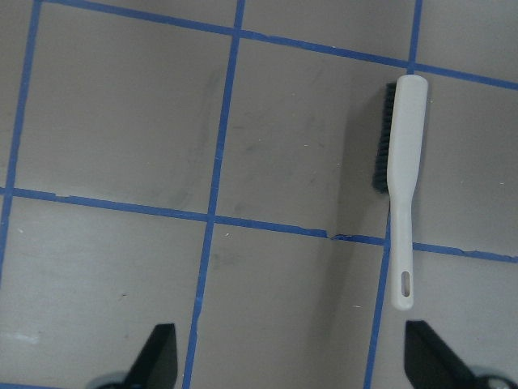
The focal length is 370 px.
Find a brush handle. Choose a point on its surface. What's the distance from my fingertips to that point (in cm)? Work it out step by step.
Where the fingertips would meet: pixel (289, 332), depth: about 16.0 cm
Brush handle: pixel (409, 111), depth: about 46.6 cm
Forward = object depth - fingertip depth = 46.6 - 16.0 = 30.6 cm
Right of the fingertips: about 17.0 cm
Down from the fingertips: about -16.0 cm
Total distance = sqrt(forward^2 + right^2 + down^2) = sqrt(30.6^2 + 17.0^2 + (-16.0)^2) = 38.5 cm
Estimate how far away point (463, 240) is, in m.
0.505
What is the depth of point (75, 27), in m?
0.477
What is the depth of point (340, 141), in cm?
49.8
